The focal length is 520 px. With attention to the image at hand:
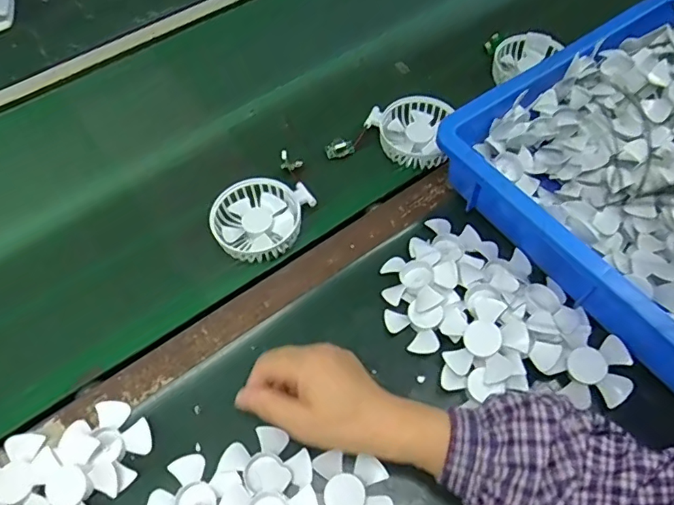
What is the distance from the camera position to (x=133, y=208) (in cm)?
57.6

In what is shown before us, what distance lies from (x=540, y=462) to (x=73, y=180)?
0.534m

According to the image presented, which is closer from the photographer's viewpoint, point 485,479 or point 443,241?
point 485,479

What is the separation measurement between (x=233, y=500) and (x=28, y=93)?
593 mm

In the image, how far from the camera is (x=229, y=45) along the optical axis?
2.474ft

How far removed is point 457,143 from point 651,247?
20.3 cm

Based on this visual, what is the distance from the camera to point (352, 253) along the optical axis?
1.746 ft

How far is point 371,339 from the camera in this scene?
0.485 meters

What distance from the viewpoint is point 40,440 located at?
1.413 ft

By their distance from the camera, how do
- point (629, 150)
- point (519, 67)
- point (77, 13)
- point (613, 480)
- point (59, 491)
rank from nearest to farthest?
point (613, 480) → point (59, 491) → point (629, 150) → point (519, 67) → point (77, 13)

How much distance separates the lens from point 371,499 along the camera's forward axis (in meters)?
0.400

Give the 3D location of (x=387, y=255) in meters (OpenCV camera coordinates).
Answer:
(0.051, 0.003, 0.528)

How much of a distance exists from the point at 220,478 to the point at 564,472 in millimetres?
256

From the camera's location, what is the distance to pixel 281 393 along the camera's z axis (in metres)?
0.401

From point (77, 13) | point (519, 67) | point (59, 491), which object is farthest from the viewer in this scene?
point (77, 13)

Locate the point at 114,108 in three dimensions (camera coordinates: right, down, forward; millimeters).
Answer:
(-292, -189, 679)

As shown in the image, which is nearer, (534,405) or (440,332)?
(534,405)

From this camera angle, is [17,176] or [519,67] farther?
[519,67]

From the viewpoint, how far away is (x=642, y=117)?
0.521 m

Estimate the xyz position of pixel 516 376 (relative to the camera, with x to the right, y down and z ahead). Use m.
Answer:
(0.155, 0.107, 0.446)

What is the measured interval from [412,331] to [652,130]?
309 mm

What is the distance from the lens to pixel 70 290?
56.5 centimetres

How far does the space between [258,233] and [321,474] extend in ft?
0.788
